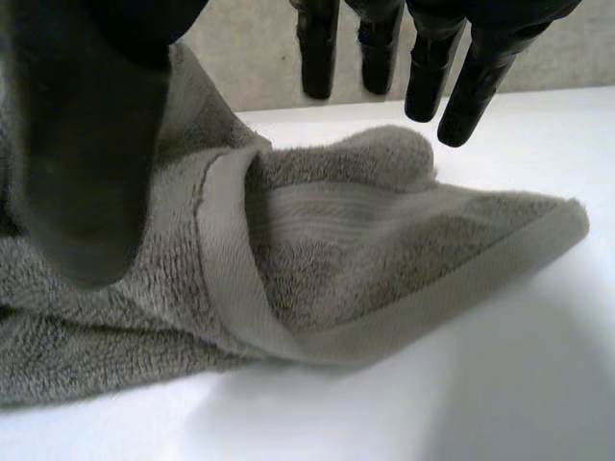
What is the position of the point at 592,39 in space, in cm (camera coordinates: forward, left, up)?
(51.4, -39.5, 25.7)

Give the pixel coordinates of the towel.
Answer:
(365, 250)

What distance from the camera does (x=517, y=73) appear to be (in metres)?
0.573

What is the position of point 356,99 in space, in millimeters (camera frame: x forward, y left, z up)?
(716, -100, 242)

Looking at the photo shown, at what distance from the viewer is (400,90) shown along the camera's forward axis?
2.209 feet

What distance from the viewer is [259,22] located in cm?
74.8

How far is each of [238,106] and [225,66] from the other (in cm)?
8.8

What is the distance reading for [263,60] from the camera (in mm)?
783

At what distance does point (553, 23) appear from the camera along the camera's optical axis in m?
0.527

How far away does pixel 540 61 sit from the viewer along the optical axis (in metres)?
0.552

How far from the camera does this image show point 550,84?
55.9cm

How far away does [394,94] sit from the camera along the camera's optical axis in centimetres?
68.1
